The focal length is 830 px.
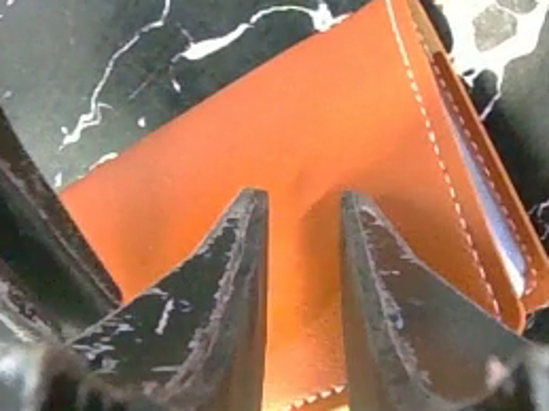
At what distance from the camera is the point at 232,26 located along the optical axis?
204 mm

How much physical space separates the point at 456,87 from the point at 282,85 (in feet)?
0.120

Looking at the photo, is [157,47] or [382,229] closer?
[382,229]

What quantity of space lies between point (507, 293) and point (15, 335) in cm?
8.0

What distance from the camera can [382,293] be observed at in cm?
9.7

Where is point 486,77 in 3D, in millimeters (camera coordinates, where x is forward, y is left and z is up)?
(176, -46, 28)

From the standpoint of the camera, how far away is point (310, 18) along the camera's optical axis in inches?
7.64

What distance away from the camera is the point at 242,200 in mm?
140

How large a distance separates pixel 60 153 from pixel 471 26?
0.118 m

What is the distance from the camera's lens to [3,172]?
14.1 centimetres

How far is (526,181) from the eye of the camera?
0.174m

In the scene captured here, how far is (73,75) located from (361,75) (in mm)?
97

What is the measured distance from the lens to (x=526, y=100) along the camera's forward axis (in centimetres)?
17.2

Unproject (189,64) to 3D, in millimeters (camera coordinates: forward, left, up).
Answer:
(210, 21, 36)

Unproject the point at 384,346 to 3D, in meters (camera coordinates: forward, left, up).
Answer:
(0.084, -0.011, -0.014)

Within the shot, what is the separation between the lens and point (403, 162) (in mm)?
152

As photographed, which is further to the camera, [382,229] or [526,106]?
[526,106]

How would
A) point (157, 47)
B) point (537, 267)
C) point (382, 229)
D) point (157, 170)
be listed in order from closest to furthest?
point (382, 229), point (537, 267), point (157, 170), point (157, 47)

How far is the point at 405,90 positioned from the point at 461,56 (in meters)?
0.028

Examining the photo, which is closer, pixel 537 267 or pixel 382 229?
pixel 382 229

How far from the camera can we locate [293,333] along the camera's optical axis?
15.7 cm

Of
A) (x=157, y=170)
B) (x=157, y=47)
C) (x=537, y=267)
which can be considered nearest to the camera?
(x=537, y=267)

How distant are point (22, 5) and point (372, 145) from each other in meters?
0.127
